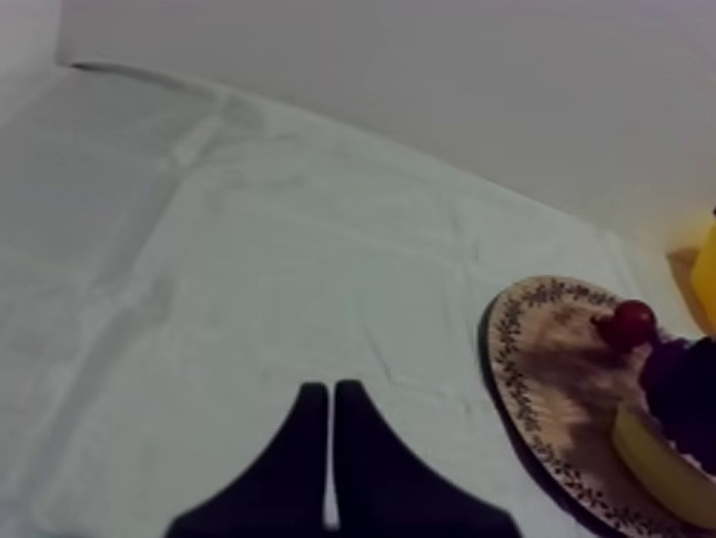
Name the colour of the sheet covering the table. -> The sheet is white, with a slightly greenish-grey tint.
So how far is the banana @ (675, 471) from the grapes @ (685, 404) (millimeters)? Just the number. -> 53
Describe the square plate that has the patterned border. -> The plate with the patterned border is rounded, not square.
Please compare the spot @ (538, 374) and the grapes @ (685, 404) and say which is nearer to the camera. -> grapes
The red fruit @ (632, 322) and the banana @ (675, 471): which one is nearer to the camera? -> banana
Guess how far the spot at (705, 235) is from the lens. Answer in millimeters. Just the number. -> 774
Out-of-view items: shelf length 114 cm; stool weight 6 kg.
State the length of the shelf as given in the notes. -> 114 cm
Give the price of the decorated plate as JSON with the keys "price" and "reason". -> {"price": null, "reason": "The photo can't show what the plate cost."}
